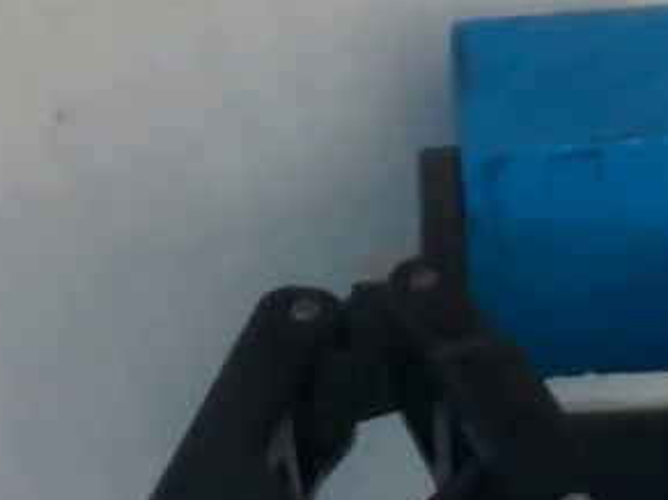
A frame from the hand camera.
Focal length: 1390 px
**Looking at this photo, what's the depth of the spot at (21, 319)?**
It's 35.4 centimeters away.

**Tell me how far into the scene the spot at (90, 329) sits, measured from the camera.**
Around 35.4 centimeters.

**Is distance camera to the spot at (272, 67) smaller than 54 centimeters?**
yes

